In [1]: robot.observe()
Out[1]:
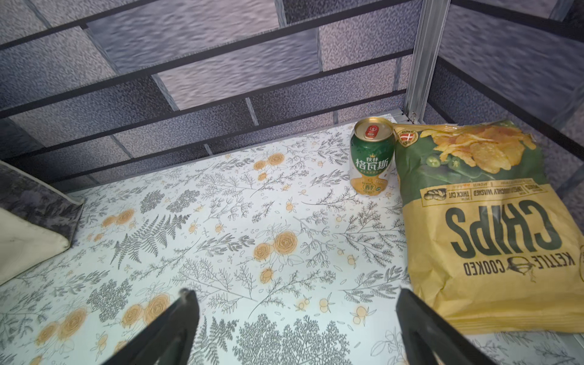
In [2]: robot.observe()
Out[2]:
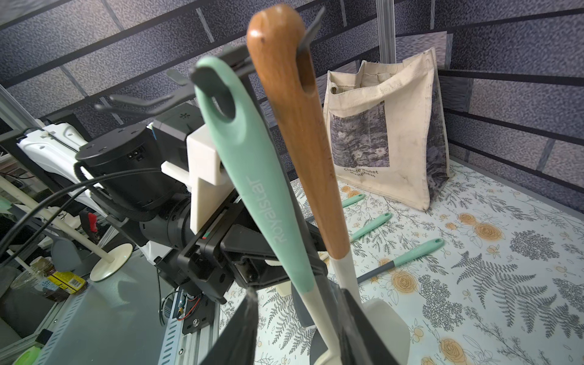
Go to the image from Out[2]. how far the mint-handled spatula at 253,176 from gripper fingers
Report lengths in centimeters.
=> Around 6 centimeters
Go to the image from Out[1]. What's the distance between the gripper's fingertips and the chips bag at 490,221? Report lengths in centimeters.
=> Around 27 centimeters
